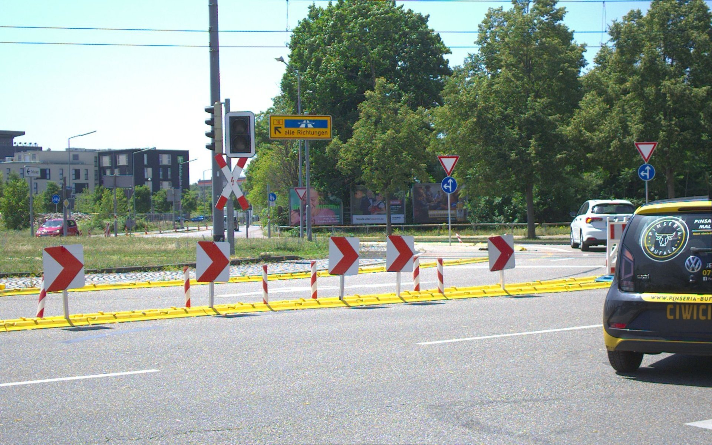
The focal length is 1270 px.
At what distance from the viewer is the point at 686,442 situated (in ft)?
25.9

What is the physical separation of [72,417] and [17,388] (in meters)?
1.53

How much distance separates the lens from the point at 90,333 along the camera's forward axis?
14.0 metres

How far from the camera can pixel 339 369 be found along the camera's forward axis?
36.7ft

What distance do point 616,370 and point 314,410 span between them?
245 centimetres

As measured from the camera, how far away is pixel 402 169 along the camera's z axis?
7126 cm

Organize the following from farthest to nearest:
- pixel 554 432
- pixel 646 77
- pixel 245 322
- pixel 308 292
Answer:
pixel 646 77 > pixel 308 292 > pixel 245 322 > pixel 554 432

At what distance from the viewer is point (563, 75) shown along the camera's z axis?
211 ft

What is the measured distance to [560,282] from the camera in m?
22.1

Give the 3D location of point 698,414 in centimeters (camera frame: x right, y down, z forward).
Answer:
(242, 137, 893)

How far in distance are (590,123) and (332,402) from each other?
50125mm

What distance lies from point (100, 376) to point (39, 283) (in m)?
10.2

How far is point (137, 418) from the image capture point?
8.88 meters

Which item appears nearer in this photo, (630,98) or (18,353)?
(18,353)

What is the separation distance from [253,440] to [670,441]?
2.61 meters

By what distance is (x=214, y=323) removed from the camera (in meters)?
15.6

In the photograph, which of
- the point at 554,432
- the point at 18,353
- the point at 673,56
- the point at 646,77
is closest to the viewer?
the point at 554,432

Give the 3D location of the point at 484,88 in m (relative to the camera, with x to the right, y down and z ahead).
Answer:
(6.38, -6.30, 62.00)

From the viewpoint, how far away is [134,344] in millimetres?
12856

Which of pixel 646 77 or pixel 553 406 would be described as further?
pixel 646 77

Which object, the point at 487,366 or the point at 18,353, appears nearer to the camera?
the point at 487,366

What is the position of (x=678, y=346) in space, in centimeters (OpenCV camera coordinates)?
(238, 94, 931)

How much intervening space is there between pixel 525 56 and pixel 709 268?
57.4m
